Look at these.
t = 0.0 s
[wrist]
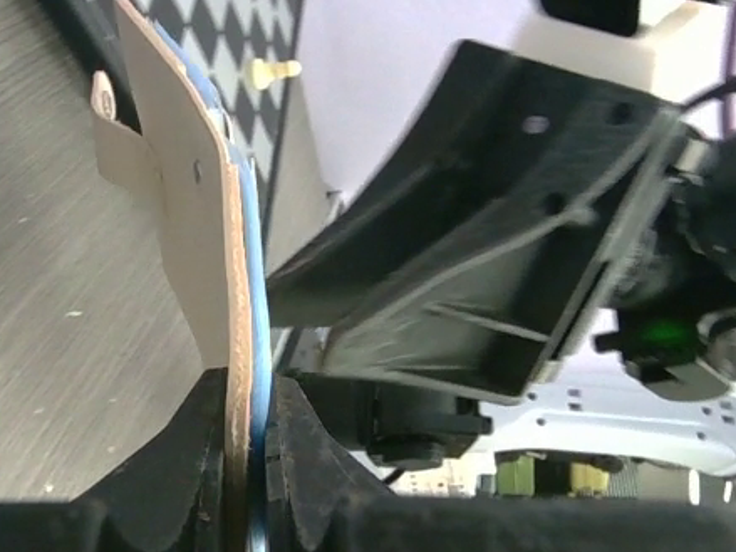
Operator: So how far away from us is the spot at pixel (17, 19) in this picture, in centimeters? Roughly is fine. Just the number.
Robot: 29
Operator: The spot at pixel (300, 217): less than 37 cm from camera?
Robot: No.
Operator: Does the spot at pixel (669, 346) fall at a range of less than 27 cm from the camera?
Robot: No.
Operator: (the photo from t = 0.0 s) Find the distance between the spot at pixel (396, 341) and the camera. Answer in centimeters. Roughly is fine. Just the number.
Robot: 21
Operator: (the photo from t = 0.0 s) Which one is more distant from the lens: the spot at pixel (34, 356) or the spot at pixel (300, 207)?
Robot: spot at pixel (300, 207)
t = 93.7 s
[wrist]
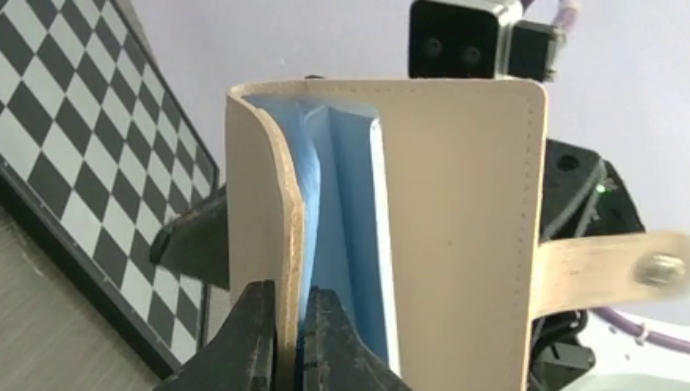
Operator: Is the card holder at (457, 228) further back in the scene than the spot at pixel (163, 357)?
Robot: No.
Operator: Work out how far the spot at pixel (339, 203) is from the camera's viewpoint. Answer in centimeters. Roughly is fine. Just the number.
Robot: 15
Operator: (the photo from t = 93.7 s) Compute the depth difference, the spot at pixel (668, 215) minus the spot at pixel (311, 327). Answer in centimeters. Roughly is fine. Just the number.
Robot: 70
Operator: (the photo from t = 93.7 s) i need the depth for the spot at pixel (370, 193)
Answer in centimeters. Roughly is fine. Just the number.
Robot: 15
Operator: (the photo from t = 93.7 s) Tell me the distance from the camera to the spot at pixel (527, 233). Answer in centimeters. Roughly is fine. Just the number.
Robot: 18
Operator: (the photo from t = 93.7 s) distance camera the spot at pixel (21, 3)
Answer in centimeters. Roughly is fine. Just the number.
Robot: 47
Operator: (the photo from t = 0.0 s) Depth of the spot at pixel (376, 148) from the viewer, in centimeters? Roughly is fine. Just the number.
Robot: 77
